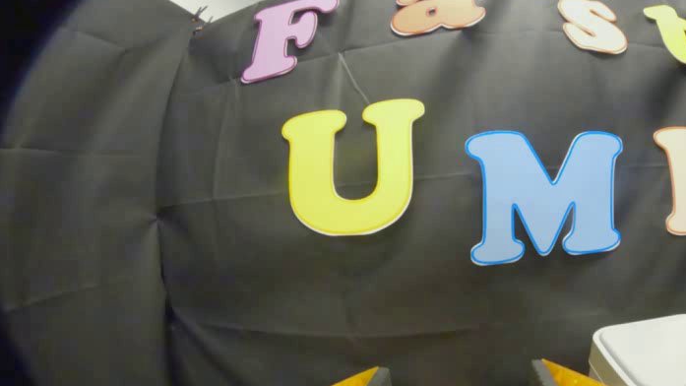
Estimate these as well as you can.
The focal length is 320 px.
Can you tell how far the spot at pixel column 550, row 330 is from the camera? Roughly is fine.
Around 0.55 metres
So how far away from us is the spot at pixel column 611, row 304 in this picture? Roughly is fine.
Around 0.50 metres
How far away from the viewer does the spot at pixel column 555, row 154 sit? Roughly is fine.
Around 0.60 metres
i need the depth for the spot at pixel column 189, row 242
Roughly is fine.
Around 0.87 metres
